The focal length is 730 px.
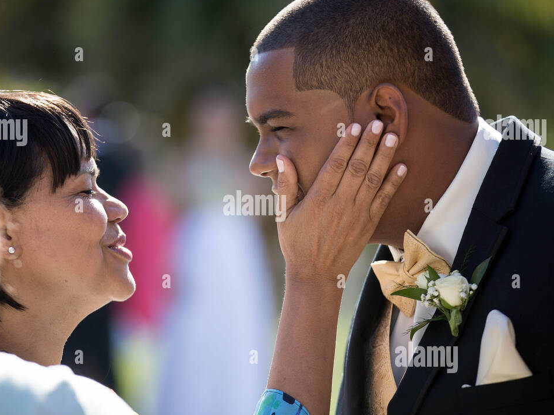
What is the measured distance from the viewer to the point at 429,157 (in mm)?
2803

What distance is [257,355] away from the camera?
511 centimetres

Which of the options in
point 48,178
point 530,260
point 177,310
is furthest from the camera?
point 177,310

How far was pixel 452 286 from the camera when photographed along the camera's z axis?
2.43 meters

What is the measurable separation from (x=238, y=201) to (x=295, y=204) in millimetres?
4837

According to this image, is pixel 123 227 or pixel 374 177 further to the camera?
pixel 123 227

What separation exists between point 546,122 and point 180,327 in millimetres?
4958

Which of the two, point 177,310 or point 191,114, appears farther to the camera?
point 191,114

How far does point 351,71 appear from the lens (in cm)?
287

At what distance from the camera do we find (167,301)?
604cm

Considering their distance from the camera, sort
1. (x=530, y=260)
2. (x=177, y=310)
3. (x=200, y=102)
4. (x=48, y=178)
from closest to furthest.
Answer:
(x=530, y=260), (x=48, y=178), (x=177, y=310), (x=200, y=102)

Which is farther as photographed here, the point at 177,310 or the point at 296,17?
the point at 177,310

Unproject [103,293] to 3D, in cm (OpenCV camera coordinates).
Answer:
(-70, 35, 295)

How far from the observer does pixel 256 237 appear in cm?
684

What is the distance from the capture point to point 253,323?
19.0ft

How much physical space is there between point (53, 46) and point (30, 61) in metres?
0.31

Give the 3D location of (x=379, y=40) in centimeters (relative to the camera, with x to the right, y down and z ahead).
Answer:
(39, -64, 287)

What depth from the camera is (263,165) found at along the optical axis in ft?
9.61

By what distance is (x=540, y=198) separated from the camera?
8.17 feet

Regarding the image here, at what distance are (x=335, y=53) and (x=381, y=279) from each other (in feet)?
2.99

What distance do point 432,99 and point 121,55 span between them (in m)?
6.33

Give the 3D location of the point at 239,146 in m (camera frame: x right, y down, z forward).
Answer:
(-0.43, -0.69, 8.32)

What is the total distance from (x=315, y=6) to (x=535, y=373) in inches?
64.2
